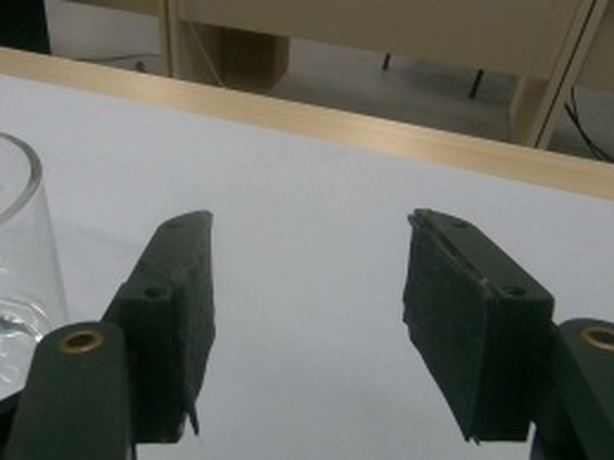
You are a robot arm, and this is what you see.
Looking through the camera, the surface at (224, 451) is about 17 centimeters away.
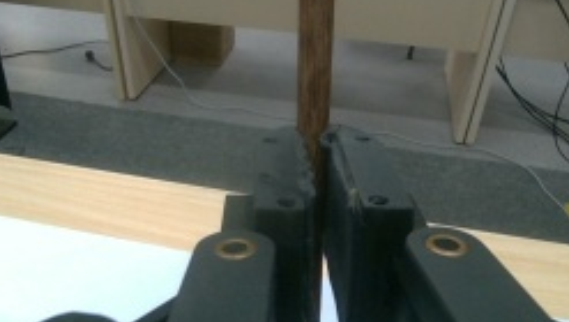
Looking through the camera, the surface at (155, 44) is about 193 centimeters away.
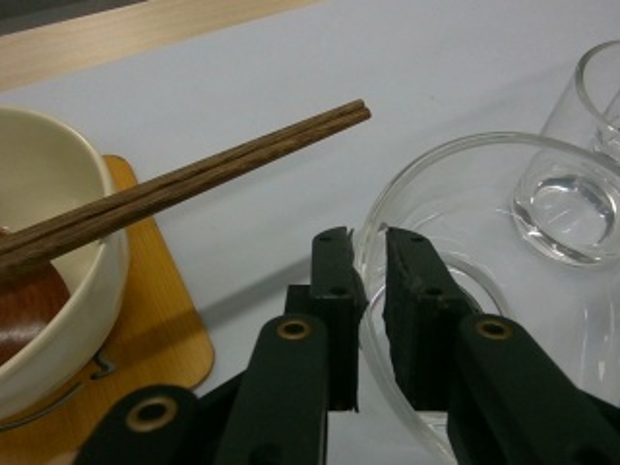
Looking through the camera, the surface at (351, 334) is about 8 centimeters away.
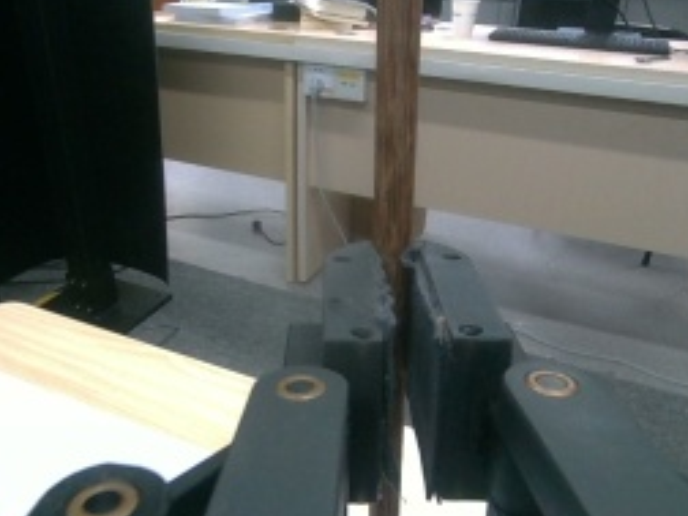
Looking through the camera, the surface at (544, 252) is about 214 centimeters away.
